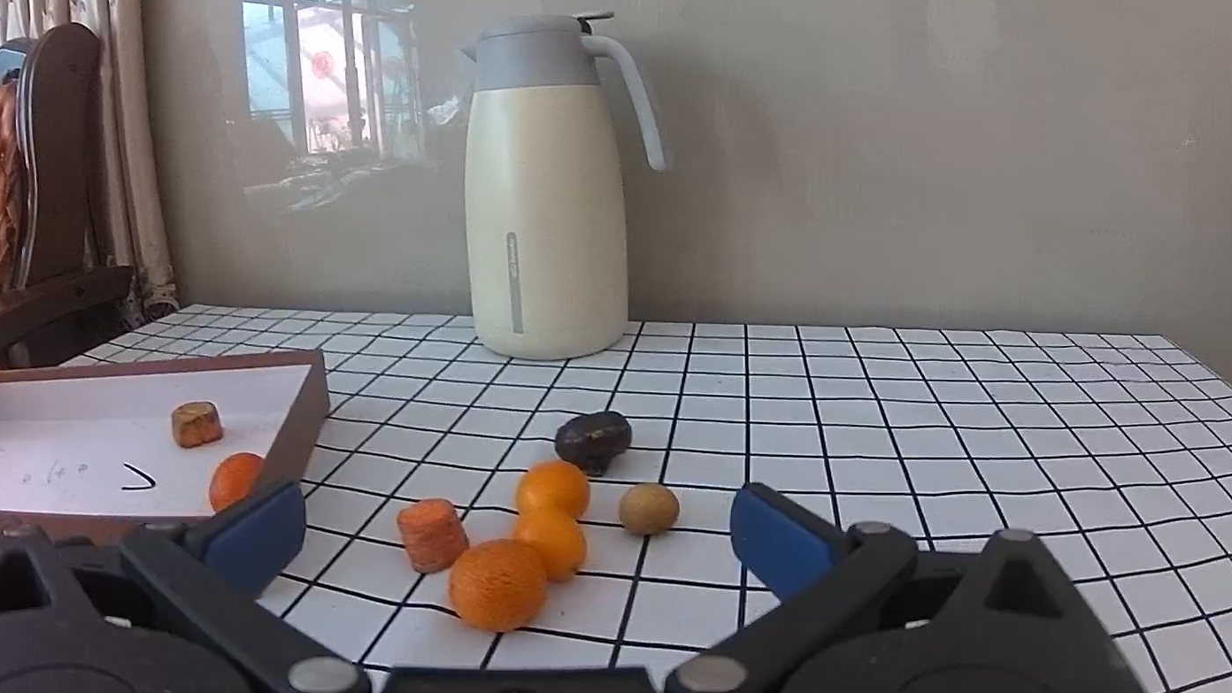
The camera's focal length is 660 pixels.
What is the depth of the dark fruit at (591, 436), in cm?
34.7
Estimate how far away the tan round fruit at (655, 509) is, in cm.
30.8
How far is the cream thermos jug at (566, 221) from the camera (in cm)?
50.7
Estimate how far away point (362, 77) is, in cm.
64.2
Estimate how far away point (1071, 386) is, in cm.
37.1
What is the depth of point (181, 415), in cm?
39.1
